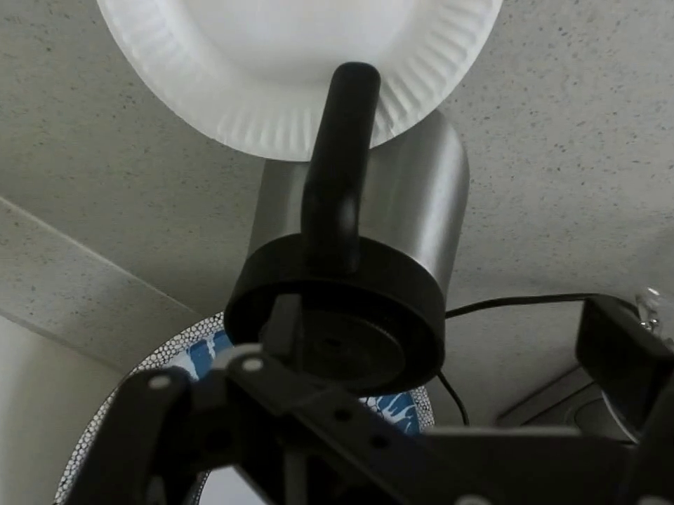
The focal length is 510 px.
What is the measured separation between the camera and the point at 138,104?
1.373 feet

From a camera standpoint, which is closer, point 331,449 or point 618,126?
point 331,449

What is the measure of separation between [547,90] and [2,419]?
531mm

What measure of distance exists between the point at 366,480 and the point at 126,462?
0.040m

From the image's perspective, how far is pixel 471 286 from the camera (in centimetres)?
51.6

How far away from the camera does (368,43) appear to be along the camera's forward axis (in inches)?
12.49

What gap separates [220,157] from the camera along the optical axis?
446 mm

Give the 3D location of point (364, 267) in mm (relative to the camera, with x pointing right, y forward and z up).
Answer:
(14, 264, -8)

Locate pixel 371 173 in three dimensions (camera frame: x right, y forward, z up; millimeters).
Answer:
(21, 311, 48)

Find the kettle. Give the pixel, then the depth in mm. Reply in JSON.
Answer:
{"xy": [424, 183], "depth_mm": 322}

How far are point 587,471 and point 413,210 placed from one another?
0.231 metres

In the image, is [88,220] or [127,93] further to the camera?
[88,220]

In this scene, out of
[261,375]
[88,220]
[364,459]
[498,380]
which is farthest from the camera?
[498,380]

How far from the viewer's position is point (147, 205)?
507 mm

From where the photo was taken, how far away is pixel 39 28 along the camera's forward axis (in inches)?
15.04

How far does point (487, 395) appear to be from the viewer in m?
0.684

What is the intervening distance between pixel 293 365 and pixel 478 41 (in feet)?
0.745

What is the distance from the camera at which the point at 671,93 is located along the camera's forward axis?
333mm
